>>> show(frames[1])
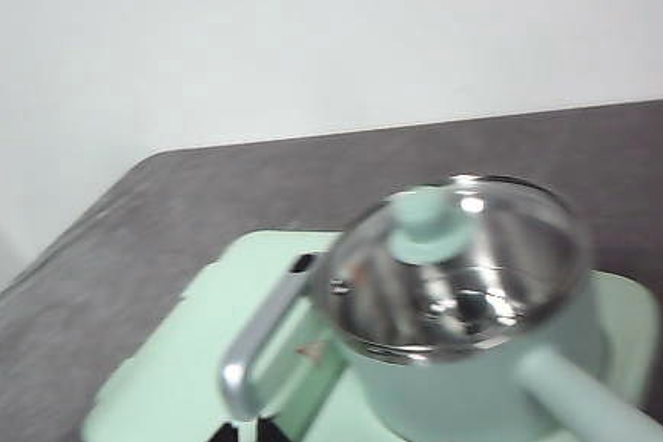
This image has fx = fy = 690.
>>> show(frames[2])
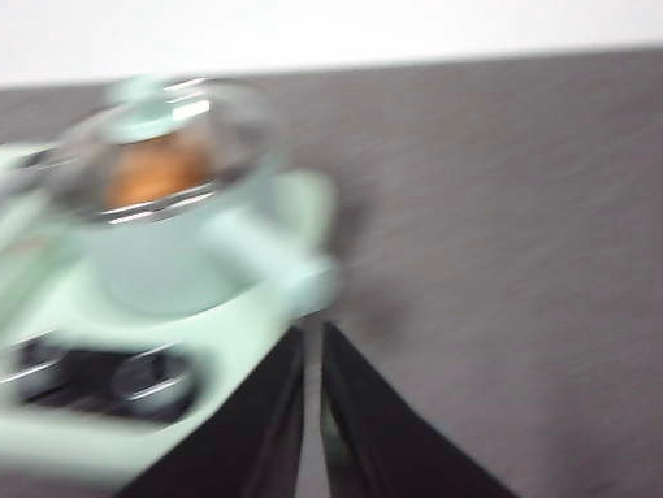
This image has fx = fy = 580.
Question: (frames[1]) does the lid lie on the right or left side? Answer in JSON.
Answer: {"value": "right"}

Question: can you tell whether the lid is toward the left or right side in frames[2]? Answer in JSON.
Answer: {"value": "left"}

